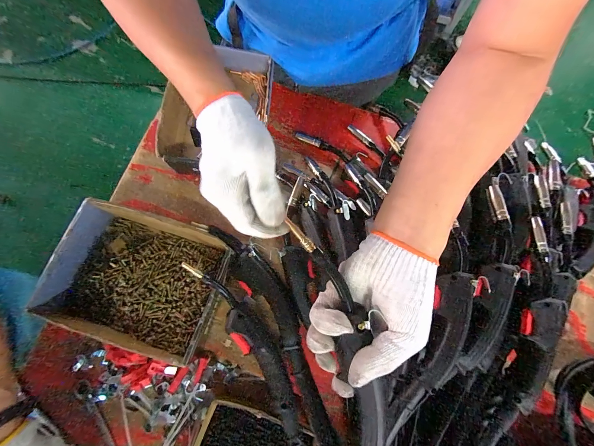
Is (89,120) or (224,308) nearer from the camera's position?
(224,308)

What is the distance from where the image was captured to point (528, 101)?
10.36 inches

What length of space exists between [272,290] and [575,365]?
49.6cm

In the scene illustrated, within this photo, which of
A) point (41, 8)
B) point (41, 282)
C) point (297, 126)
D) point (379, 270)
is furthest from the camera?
point (41, 8)

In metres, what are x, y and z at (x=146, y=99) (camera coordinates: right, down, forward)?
(-0.882, -0.722, 1.600)

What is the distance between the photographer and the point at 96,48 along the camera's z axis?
140.6cm

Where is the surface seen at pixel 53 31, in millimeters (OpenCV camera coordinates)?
(-1523, -1195, 1705)

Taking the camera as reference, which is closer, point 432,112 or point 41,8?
point 432,112

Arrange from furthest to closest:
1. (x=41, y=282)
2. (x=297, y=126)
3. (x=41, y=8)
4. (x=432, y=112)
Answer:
(x=41, y=8)
(x=297, y=126)
(x=41, y=282)
(x=432, y=112)

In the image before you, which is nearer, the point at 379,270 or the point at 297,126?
the point at 379,270

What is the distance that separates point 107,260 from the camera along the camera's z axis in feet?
1.538

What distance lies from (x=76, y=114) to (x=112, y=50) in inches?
15.44

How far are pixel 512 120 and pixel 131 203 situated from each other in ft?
1.853

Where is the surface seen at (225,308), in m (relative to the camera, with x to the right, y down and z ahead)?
(-0.123, 0.146, 0.468)

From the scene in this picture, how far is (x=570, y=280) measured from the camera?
44.9 centimetres

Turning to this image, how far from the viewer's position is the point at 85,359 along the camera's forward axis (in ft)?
1.388

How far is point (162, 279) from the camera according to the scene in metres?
0.455

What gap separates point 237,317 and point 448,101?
1.221ft

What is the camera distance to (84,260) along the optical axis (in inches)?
18.13

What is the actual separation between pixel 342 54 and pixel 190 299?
0.475 metres

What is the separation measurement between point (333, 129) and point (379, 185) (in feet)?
0.603

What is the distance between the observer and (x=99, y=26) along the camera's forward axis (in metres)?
1.442

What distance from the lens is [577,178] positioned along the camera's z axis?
1.900 ft
